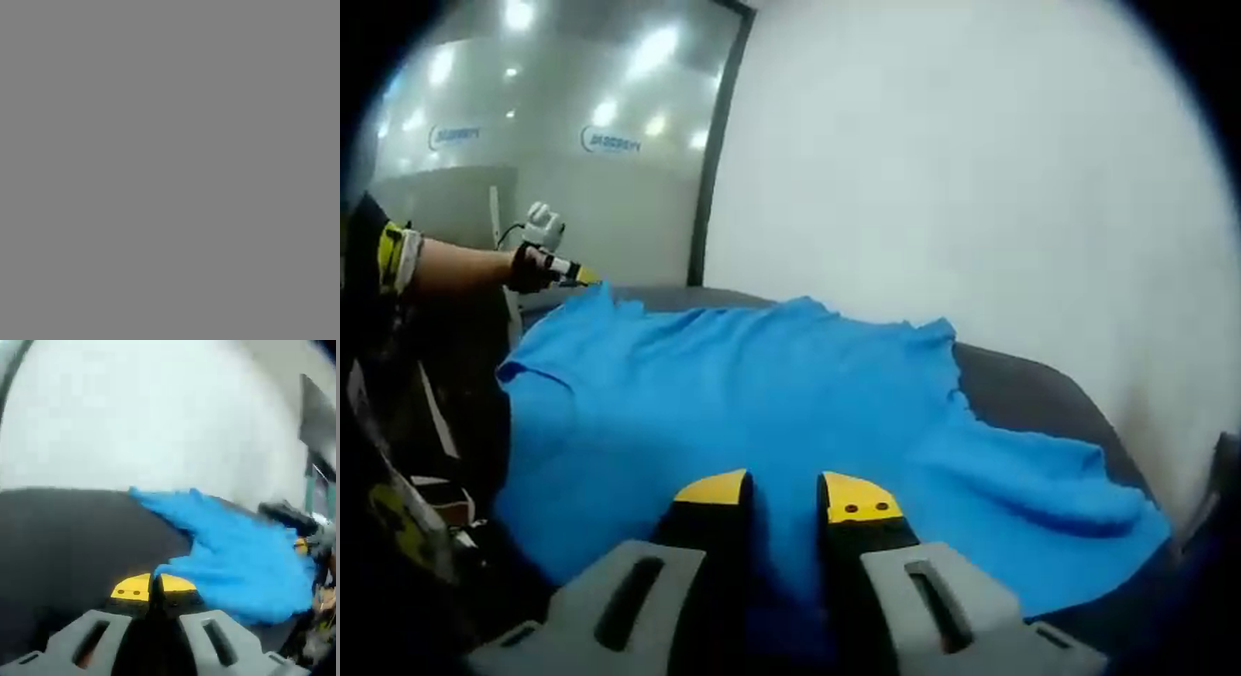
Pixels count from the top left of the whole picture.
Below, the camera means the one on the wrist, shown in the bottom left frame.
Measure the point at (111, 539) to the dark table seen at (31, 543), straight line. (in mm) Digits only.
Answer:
144
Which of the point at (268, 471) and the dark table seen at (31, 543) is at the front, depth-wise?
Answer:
dark table seen at (31, 543)
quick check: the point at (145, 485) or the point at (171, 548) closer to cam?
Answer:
point at (171, 548)
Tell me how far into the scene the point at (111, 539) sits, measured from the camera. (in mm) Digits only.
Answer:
240
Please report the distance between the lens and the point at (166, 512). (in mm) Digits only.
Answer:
410
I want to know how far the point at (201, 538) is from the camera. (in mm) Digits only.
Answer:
300
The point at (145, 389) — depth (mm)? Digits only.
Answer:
509
